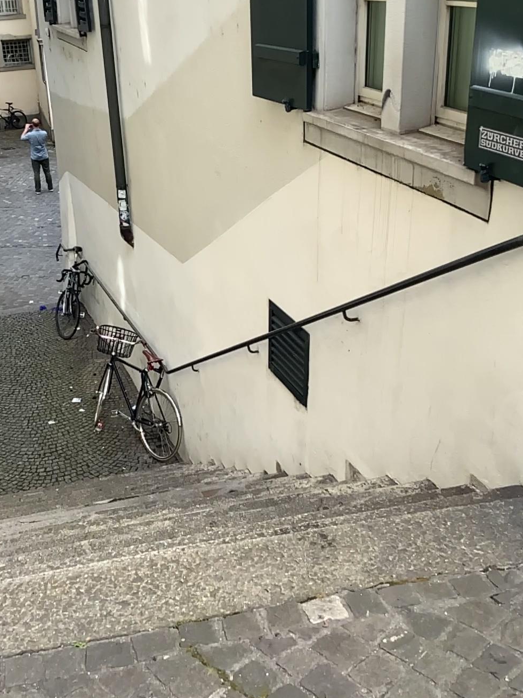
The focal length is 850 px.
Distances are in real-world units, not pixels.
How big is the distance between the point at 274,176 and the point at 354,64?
2.63 ft

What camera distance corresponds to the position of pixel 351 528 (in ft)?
8.35

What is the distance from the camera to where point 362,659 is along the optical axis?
6.61ft

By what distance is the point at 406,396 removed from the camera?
12.4 feet

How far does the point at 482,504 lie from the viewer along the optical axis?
8.77 ft

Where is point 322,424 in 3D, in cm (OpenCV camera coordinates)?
(33, 41, 469)

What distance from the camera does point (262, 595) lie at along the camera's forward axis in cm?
224

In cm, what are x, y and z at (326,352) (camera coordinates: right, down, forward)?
(34, 2, 452)

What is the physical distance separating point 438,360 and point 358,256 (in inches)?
29.9

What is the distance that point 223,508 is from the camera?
361 centimetres

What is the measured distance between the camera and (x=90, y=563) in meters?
2.47

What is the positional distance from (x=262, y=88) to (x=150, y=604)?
2821mm

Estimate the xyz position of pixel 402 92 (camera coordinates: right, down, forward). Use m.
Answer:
(0.59, -1.07, 3.54)

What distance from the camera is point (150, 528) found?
326cm

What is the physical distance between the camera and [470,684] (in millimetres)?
1940
